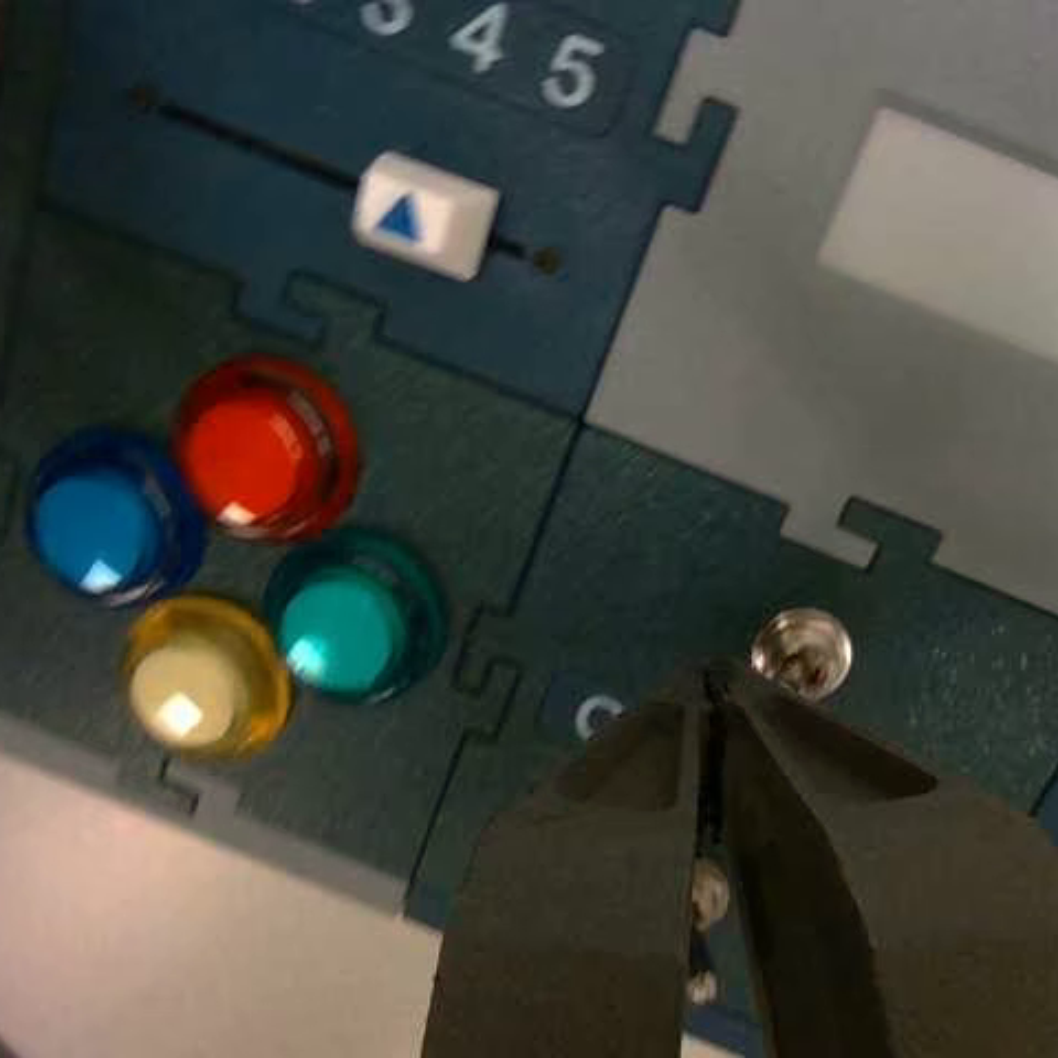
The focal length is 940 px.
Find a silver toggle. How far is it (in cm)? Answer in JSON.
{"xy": [801, 646], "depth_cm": 16.3}
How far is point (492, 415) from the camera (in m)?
0.159
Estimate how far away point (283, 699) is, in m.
0.177
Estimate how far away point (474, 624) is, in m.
0.170
